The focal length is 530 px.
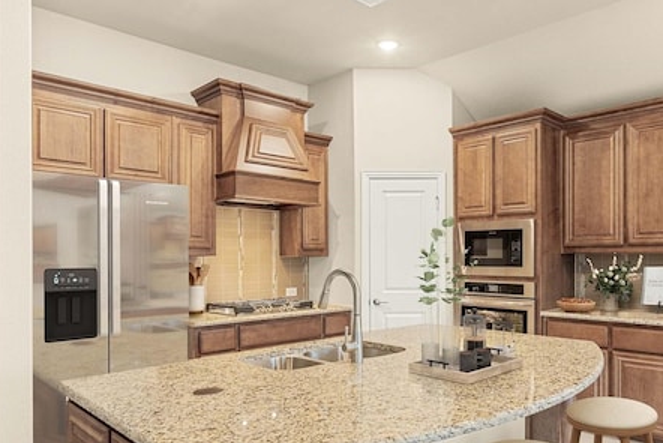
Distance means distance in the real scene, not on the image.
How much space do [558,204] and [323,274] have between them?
2.16 metres

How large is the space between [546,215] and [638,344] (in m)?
1.20

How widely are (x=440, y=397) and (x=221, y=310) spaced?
2.88m

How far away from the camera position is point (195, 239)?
13.0 ft

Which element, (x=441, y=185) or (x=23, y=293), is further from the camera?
(x=441, y=185)

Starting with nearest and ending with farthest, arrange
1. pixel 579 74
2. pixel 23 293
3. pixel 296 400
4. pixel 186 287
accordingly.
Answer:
1. pixel 296 400
2. pixel 23 293
3. pixel 186 287
4. pixel 579 74

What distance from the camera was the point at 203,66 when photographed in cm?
462

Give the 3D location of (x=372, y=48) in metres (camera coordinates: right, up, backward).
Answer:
(0.34, 1.38, -4.37)

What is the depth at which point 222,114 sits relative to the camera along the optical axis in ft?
13.5

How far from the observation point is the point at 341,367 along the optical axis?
2.02 meters

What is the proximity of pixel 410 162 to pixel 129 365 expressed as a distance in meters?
2.81

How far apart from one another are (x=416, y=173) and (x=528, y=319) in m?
1.60

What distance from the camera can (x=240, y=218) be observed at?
4.67m

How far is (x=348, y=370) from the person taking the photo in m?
1.97

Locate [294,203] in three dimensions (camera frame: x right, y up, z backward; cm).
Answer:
(-29, 14, -441)

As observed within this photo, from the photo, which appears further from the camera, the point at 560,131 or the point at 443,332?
the point at 560,131

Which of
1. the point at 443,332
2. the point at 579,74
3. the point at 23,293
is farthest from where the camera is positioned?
the point at 579,74

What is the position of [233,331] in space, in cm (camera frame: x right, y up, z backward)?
(-69, -78, -380)

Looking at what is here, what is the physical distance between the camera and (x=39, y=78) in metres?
3.32

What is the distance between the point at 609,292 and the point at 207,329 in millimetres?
3052

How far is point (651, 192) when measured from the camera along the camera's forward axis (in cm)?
377

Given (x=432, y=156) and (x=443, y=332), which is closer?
(x=443, y=332)

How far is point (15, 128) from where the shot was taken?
296 centimetres
